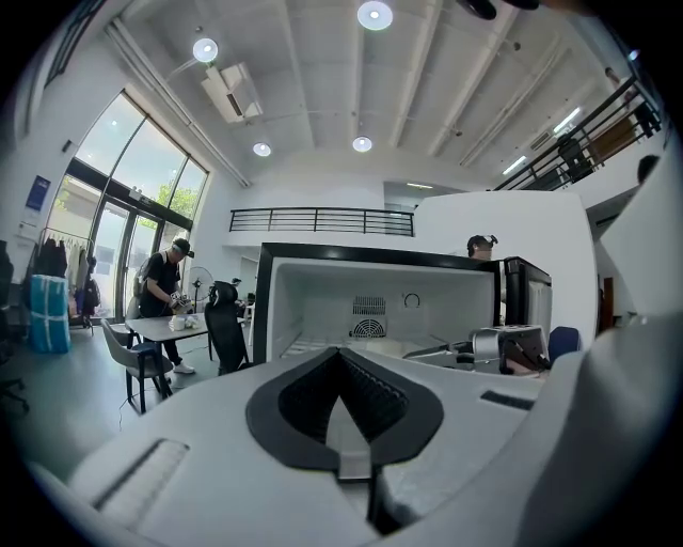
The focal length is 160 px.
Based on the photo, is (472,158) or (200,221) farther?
(472,158)

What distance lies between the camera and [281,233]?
472.9 cm

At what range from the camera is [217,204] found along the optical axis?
3.867 metres

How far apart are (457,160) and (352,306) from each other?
714.2cm

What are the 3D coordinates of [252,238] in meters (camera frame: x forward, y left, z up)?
(4.673, 2.834, 1.055)

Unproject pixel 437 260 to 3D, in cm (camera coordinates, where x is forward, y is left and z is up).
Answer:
(22.7, -14.6, 1.8)

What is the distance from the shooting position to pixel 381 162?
184.74 inches

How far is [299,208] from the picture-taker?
4734 millimetres

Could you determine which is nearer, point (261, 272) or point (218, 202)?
point (261, 272)

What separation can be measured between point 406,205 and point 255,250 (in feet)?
17.059

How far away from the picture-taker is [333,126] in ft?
12.391

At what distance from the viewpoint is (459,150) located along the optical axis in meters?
3.969

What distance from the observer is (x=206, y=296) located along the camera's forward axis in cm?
303.4

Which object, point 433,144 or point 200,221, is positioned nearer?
point 200,221

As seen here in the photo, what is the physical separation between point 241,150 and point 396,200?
546.0 centimetres

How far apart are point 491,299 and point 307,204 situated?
5196 millimetres

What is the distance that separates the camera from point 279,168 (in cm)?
473.4

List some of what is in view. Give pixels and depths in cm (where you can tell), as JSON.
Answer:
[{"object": "person", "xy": [165, 283]}, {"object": "fridge", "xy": [379, 305], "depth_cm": 42.3}]
